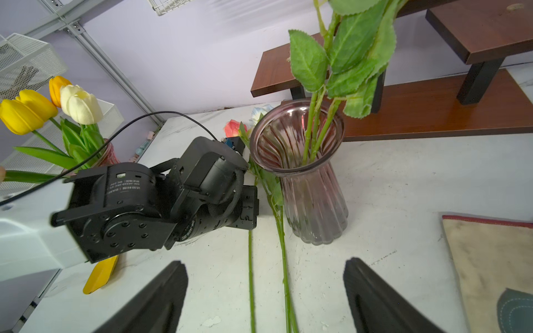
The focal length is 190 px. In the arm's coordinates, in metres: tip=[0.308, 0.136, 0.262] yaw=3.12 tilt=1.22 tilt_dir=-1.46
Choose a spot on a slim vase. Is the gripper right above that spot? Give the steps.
Slim vase: pixel (311, 185)
Spot straight below the gripper: (323, 317)
Gap right in the image ≈ 0.027 m, ignoring height (the point only appears left of the landing spot because of the viewpoint)
Gap up in the image ≈ 0.096 m
Image right, in the arm's axes = (cos(yaw), sin(yaw)) = (cos(3.12), sin(3.12)) = (-1.000, 0.022)
Image up, in the arm's axes = (-sin(yaw), cos(yaw)) = (-0.022, -1.000)
Move = gap right × image right + gap up × image up = 0.027 × (-1.000, 0.022) + 0.096 × (-0.022, -1.000) = (-0.029, -0.095) m
Goal = tip + move = (0.308, 0.136) + (-0.029, -0.095) = (0.279, 0.041) m
Distance to move = √((-0.029)² + (-0.095)²) = 0.099 m
Lined up (within 0.02 m)? 0.099 ≥ 0.02, so no
